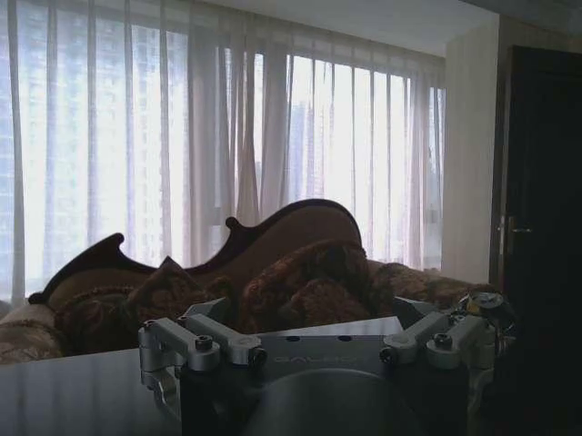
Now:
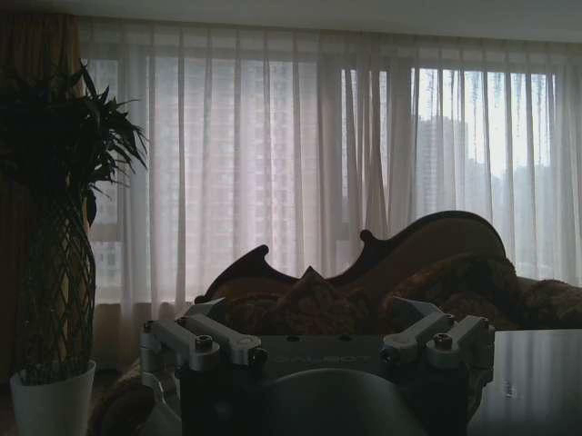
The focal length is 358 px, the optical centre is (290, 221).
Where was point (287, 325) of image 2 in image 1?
[138, 321]
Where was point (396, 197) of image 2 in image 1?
[268, 183]
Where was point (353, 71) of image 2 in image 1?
[227, 49]
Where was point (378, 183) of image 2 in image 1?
[251, 169]
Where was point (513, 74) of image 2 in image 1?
[376, 74]
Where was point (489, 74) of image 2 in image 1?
[357, 70]
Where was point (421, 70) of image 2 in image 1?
[295, 58]
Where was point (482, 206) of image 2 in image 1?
[346, 195]
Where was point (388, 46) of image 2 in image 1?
[264, 29]
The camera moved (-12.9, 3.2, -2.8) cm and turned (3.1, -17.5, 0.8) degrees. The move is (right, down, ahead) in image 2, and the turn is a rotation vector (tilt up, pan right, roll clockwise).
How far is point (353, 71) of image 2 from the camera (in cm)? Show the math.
Match in image 1: (227, 49)
Lens distortion: small
Without the rotation = (227, 49) rotated by (-3.1, 17.5, -0.8) degrees = (335, 74)
Shift in x = 335 - 353 = -18 px
Pixels from centre = 335 - 290 = 45 px
Depth = (focal length * move right - pixels from centre * move ahead) / shift = (358 * (-12.9) - 45 * (-2.8)) / (-18) = (-4618.2 - (-126)) / (-18) = -4492.2 / (-18) = 249.6 cm
